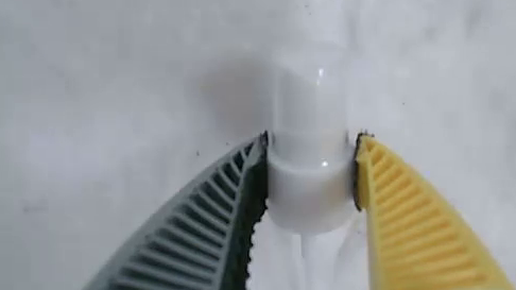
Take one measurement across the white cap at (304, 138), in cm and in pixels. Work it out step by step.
Real span ≈ 2.0 cm
Edges: (271, 138), (347, 138)
Span in the image = 347 - 271 = 76 px
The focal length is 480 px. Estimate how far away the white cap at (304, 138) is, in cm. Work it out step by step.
Distance = focal length * real span / span in the image = 480 * 2.0 / 76 = 12.6 cm
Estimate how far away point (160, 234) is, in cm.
9.0
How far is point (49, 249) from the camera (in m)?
0.149
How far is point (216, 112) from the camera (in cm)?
14.5
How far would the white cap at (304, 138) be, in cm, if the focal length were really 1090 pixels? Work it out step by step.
Distance = focal length * real span / span in the image = 1090 * 2.0 / 76 = 28.7 cm
